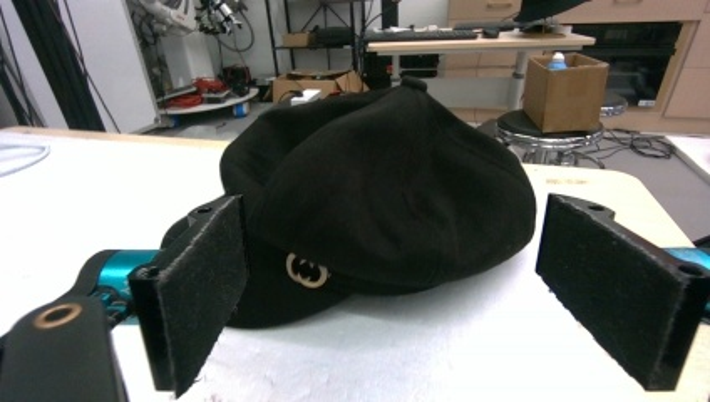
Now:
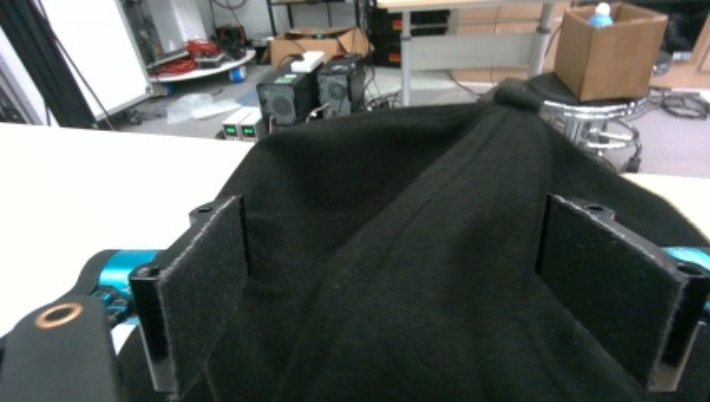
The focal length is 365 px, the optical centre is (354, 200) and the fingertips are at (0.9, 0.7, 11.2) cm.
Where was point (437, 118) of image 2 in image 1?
[367, 97]
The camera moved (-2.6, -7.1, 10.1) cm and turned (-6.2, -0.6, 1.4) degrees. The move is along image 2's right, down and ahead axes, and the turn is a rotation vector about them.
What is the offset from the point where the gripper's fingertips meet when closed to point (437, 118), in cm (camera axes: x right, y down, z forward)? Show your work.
Match in image 1: (367, 97)
Lens distortion: small
Without the rotation = (367, 97) rotated by (6.2, 0.6, -1.4) degrees = (368, 52)
Shift in x = 368 - 437 = -69 px
Pixels from centre = 368 - 354 = 14 px
Depth = (focal length · move right - pixels from centre · move ahead) / shift = (365 · (-2.6) - 14 · 10.1) / (-69) = (-949 - 141.4) / (-69) = -1090.4 / (-69) = 15.8 cm
Right of the camera = (x - centre x) · depth / focal length = (437 - 354) · 15.8 / 365 = 3.6 cm
Down from the camera = (y - centre y) · depth / focal length = (118 - 200) · 15.8 / 365 = -3.5 cm
Offset = (right, down, depth) - fingertips = (3.6, -3.5, 15.8) - (0.9, 0.7, 11.2) = (2.7, -4.2, 4.6) cm
Between the fingers? no
